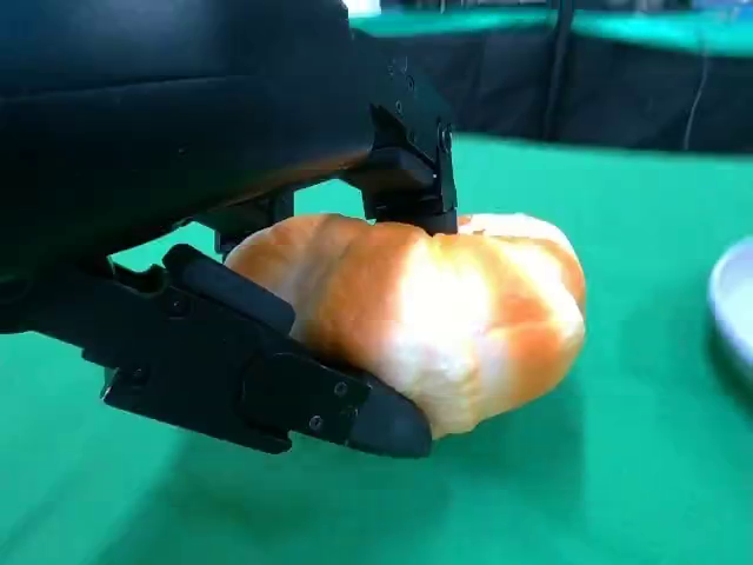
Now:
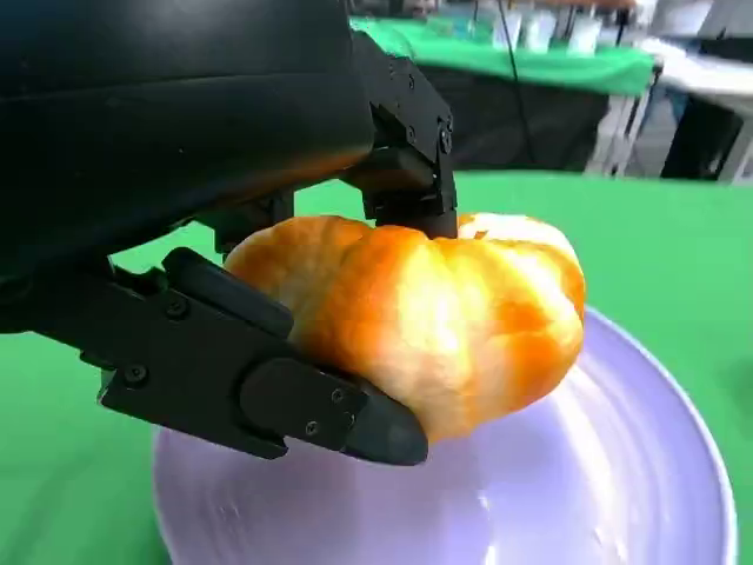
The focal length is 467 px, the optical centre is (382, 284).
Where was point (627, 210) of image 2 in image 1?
out of view
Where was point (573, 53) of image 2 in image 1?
out of view
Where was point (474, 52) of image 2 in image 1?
out of view
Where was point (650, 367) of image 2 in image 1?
out of view
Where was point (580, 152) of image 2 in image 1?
out of view
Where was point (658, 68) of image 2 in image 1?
out of view
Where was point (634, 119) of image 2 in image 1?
out of view
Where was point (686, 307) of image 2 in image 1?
out of view
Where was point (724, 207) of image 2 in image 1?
out of view
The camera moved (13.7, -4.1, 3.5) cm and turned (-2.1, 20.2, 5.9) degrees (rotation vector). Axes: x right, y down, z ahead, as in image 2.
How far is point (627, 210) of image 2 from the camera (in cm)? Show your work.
Match in image 1: out of view, so can't triangulate
Estimated depth ~ 41.8 cm
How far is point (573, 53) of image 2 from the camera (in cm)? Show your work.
Match in image 1: out of view, so can't triangulate
Estimated depth ~ 84.0 cm
